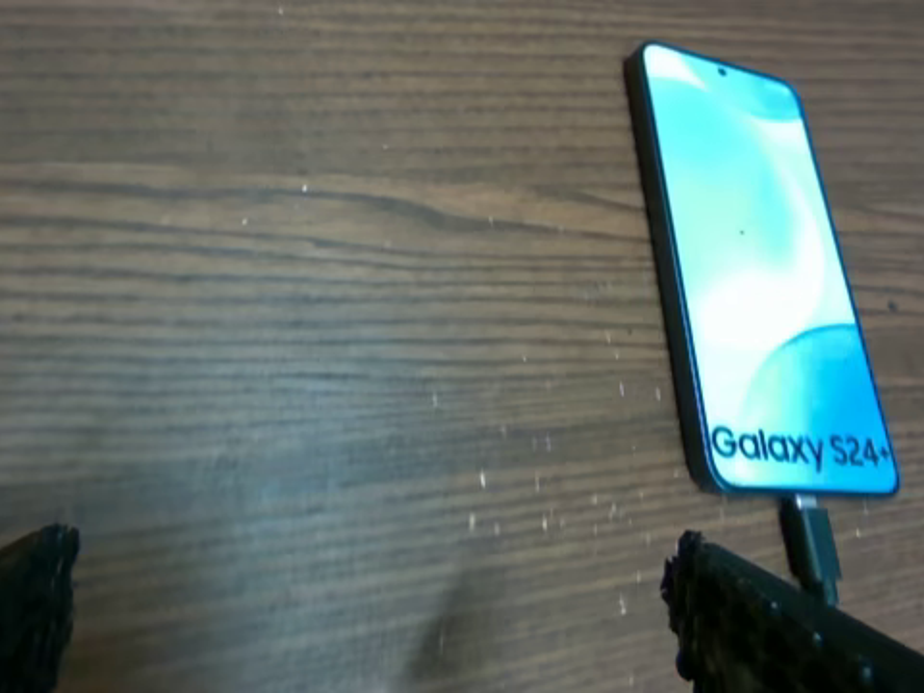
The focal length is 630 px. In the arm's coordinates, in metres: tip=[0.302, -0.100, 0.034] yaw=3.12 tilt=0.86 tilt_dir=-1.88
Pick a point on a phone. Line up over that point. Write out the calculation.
Phone: pixel (772, 374)
Spot straight below the gripper: (310, 572)
Offset right in the image ≈ 0.138 m
Offset up in the image ≈ 0.059 m
Image right, in the arm's axes = (cos(yaw), sin(yaw)) = (cos(3.12), sin(3.12)) = (-1.000, 0.022)
Image up, in the arm's axes = (-sin(yaw), cos(yaw)) = (-0.022, -1.000)
Move = offset right × image right + offset up × image up = 0.138 × (-1.000, 0.022) + 0.059 × (-0.022, -1.000) = (-0.139, -0.056) m
New position = tip + move = (0.302, -0.100) + (-0.139, -0.056) = (0.163, -0.156) m
Length of the move = √((-0.139)² + (-0.056)²) = 0.150 m
Already lined up (within 0.02 m)? 0.150 ≥ 0.02, so no
